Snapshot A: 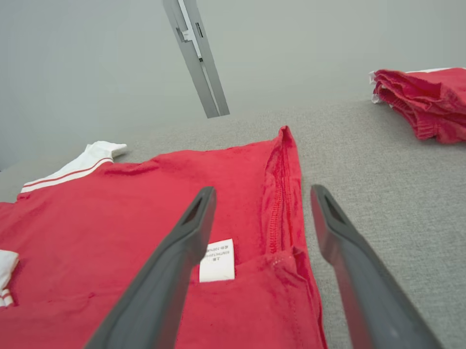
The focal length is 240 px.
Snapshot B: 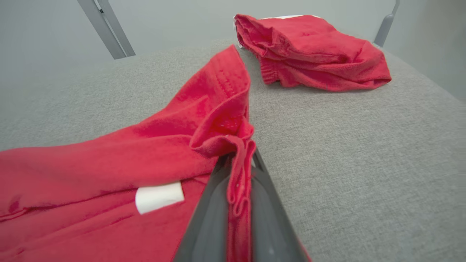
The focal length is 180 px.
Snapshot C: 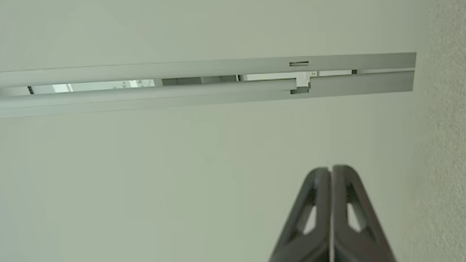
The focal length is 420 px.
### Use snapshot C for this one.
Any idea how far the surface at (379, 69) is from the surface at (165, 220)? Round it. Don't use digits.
Fifty-six centimetres.

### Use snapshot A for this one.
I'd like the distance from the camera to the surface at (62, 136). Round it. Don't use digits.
Ninety-one centimetres.

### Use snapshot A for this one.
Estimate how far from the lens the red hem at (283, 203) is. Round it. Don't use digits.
Twenty-one centimetres.

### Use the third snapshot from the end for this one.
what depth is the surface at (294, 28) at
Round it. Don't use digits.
Fifty-nine centimetres.

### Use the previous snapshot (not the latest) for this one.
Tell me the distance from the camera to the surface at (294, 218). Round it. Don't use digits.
Twelve centimetres.

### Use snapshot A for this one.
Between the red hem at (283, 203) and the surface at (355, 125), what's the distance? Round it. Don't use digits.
Seventeen centimetres.

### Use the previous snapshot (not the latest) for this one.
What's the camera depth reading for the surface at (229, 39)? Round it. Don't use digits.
Thirty-three centimetres.

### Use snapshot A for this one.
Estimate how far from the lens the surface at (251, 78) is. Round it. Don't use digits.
Sixty-nine centimetres.

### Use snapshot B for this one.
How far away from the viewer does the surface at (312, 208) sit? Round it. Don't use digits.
Twelve centimetres.

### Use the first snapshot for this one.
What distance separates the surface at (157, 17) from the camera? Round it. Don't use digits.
Sixty-three centimetres.

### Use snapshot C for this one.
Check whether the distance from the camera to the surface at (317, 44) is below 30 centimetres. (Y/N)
N.

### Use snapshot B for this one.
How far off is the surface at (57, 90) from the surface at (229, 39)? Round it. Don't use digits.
Twenty-nine centimetres.

